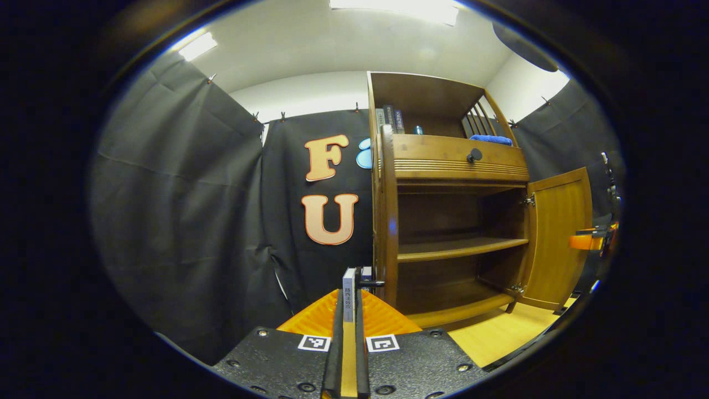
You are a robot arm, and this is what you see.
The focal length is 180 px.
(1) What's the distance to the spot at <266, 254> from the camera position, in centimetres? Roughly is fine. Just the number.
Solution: 80
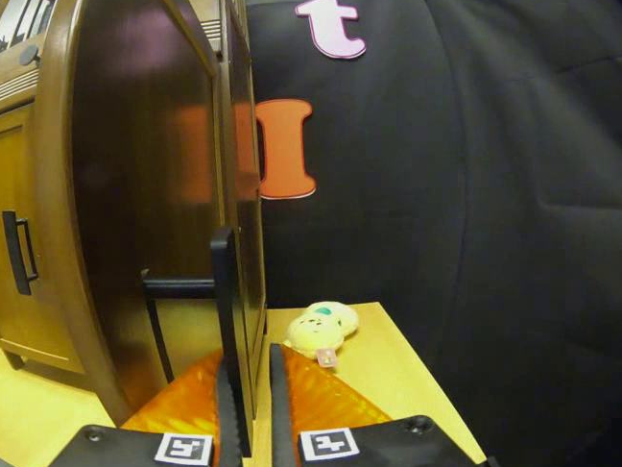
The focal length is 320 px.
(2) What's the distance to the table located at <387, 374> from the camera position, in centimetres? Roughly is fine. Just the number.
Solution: 56
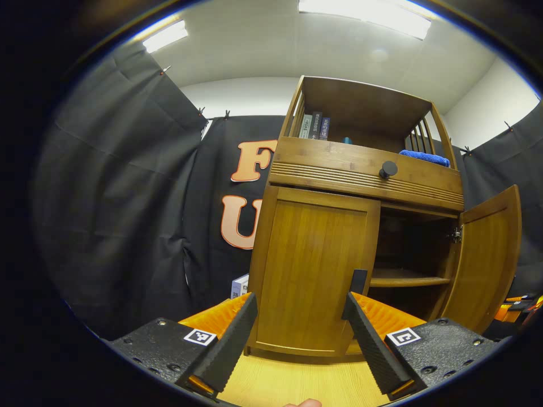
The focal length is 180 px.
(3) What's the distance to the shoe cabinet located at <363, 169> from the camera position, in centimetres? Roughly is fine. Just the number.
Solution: 36
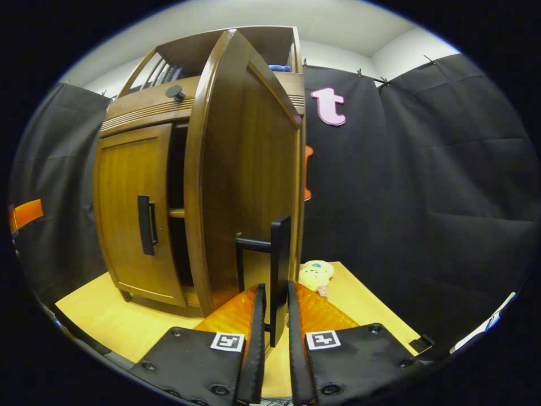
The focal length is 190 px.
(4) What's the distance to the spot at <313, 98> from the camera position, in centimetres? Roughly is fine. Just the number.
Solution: 84
